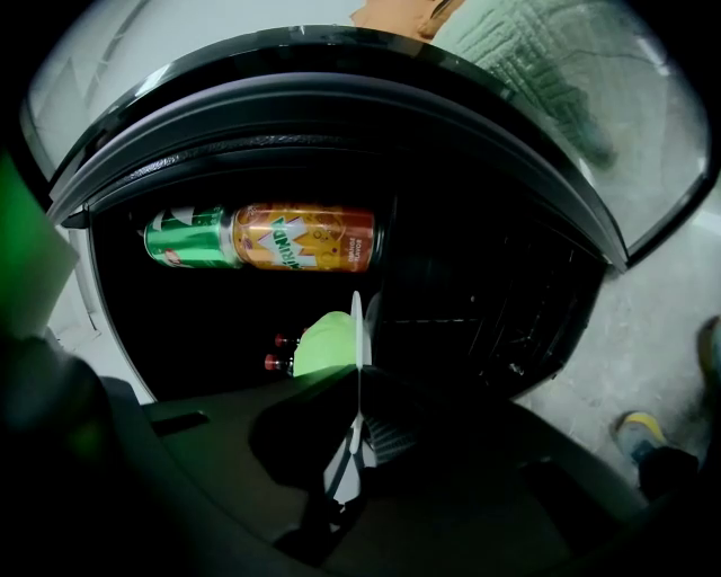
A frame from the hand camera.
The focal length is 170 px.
**Does the orange can surpass 2 centimetres in width?**
Yep

**From this vantage point, how far off is the orange can?**
10.5 centimetres

